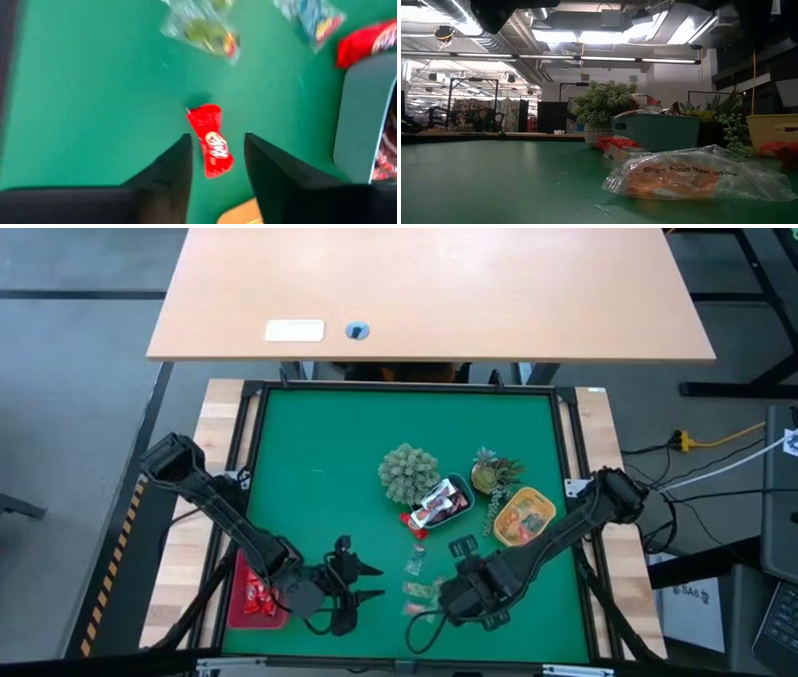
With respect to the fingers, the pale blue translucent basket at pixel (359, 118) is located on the right.
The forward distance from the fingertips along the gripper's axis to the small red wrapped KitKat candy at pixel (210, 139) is 6.8 cm.
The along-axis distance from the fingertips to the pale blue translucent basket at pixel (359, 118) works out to 8.1 cm.
